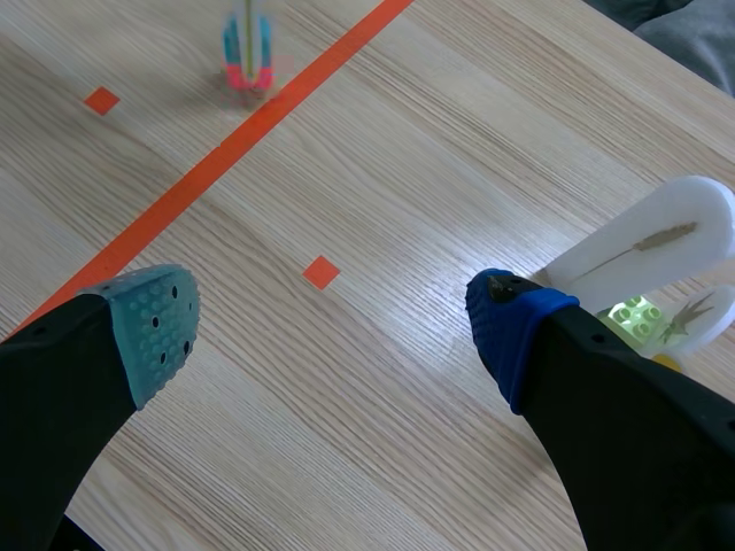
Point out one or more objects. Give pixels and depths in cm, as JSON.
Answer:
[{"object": "leaf card", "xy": [247, 53], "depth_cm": 32.8}]

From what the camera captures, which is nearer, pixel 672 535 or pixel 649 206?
pixel 672 535

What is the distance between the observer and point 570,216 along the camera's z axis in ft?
1.219

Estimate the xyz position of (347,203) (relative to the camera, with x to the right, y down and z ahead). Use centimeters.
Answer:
(-2.0, -5.4, 34.8)

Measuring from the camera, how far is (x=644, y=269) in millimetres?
257

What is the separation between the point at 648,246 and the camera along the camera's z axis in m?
0.250

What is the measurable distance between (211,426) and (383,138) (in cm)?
25.2

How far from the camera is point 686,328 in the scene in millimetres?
278

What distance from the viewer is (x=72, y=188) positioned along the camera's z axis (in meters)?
0.322

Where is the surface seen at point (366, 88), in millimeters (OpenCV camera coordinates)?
(-6, -158, 384)

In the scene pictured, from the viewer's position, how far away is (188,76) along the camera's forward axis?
365mm

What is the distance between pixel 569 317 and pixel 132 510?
285mm

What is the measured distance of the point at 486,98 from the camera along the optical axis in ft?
1.307

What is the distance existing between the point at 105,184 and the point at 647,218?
35.9cm

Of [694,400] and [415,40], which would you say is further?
[415,40]

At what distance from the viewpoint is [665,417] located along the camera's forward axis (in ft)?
0.214

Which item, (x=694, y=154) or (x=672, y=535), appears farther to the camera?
(x=694, y=154)

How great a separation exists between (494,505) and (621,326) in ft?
0.511
